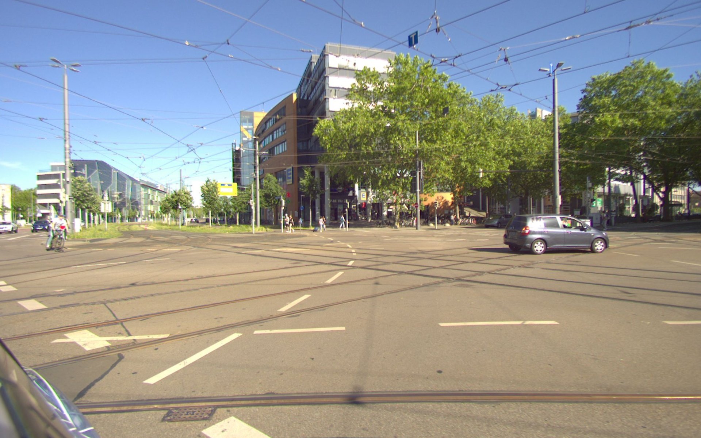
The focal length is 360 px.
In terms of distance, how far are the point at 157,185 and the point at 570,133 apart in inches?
2166

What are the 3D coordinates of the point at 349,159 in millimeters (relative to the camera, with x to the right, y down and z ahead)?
(581, -6547, 42309)

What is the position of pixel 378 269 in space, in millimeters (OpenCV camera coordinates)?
(1011, 1507, 10909)

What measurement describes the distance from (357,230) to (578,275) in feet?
124

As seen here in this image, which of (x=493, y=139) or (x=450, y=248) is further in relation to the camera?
(x=493, y=139)

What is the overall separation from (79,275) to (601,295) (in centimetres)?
1260

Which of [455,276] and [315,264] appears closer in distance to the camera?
[455,276]

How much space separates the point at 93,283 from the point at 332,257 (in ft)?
25.6

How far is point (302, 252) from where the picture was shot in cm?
1657

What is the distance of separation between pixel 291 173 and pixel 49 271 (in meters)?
56.0

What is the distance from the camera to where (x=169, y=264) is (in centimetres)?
1226

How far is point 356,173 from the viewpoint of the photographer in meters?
43.6

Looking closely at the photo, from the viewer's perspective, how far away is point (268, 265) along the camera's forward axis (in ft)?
38.7

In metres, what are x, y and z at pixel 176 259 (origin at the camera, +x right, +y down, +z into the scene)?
(-6.45, 1.55, 13.95)

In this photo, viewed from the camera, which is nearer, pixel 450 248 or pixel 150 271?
pixel 150 271

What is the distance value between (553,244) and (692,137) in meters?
53.3

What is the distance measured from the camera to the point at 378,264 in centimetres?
1211

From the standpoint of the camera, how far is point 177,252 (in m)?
17.0

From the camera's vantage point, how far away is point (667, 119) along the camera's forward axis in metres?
41.4

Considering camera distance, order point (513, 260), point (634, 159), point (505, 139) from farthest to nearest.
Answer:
1. point (505, 139)
2. point (634, 159)
3. point (513, 260)

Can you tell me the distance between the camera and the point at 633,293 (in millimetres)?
7170

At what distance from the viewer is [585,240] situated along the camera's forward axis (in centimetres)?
1390

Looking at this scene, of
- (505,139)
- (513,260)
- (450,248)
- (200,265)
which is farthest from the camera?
(505,139)
